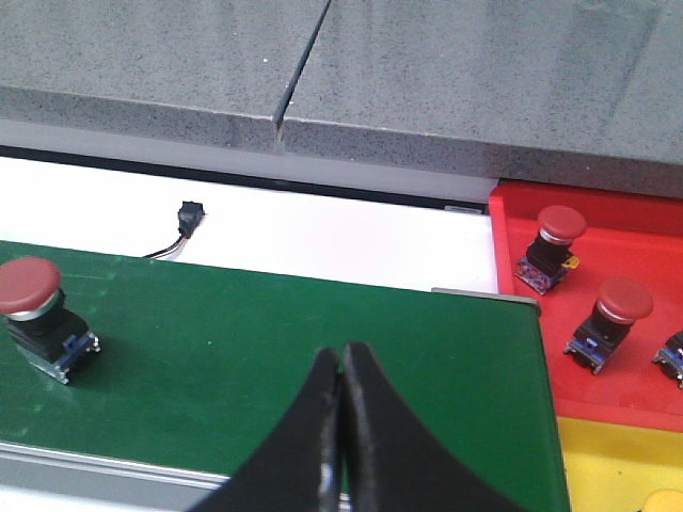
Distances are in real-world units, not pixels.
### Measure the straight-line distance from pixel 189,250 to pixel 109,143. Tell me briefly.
Approximately 6.8 inches.

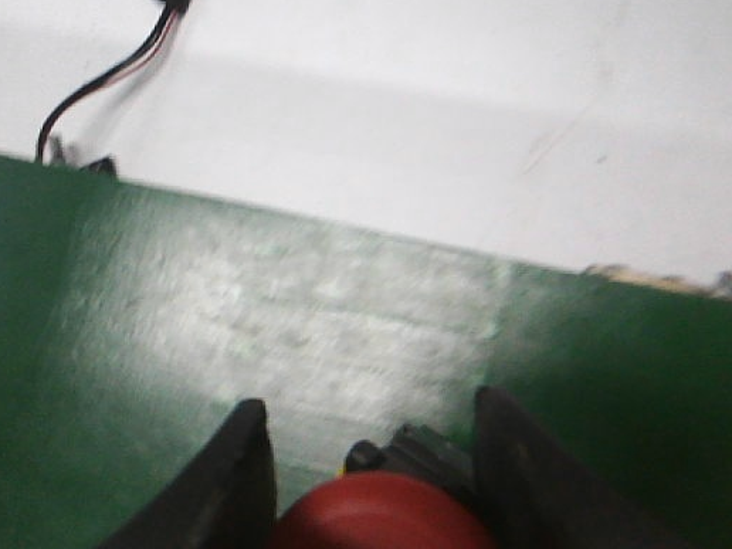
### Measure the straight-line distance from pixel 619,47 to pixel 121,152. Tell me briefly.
Approximately 8.4 inches.

